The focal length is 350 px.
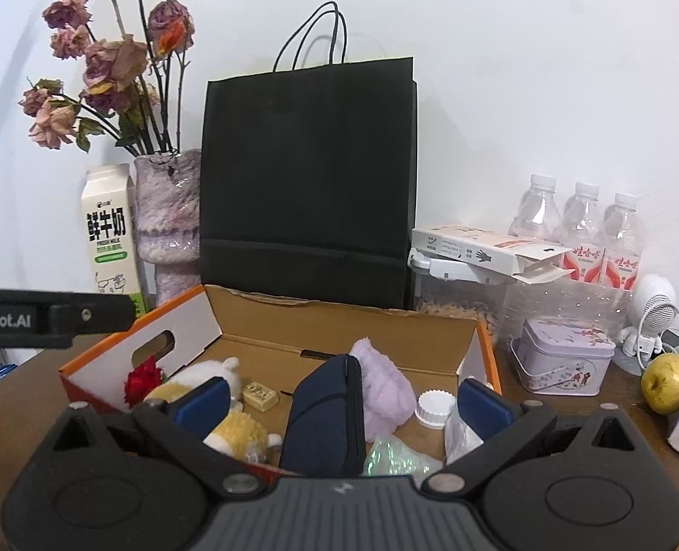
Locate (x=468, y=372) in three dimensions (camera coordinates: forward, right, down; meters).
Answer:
(0.312, 0.125, 0.092)

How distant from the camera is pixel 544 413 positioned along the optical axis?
7.5 cm

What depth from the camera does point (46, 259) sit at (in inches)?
28.07

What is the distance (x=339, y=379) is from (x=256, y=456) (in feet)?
0.281

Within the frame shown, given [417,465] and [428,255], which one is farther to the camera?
[428,255]

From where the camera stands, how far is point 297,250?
37.5cm

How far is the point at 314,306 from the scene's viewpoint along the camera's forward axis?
0.375m

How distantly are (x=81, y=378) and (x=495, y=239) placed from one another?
16.18 inches

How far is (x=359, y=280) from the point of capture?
0.360 meters

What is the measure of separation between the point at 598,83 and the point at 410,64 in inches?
11.05

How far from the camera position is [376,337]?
363 millimetres

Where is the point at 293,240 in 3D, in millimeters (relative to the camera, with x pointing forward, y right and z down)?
(376, -50, -38)

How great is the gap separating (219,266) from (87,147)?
26.4 cm

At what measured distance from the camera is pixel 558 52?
0.318 meters

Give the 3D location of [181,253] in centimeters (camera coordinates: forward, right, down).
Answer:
(41.6, -20.2, -3.0)

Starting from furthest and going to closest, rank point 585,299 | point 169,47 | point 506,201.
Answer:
point 506,201
point 585,299
point 169,47

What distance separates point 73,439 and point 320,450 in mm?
158

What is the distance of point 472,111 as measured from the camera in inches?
15.04

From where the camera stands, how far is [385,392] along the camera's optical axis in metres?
0.251

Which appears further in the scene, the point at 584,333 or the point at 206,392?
the point at 584,333

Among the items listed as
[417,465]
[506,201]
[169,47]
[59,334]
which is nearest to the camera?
[59,334]

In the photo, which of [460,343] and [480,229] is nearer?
[460,343]

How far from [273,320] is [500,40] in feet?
1.499
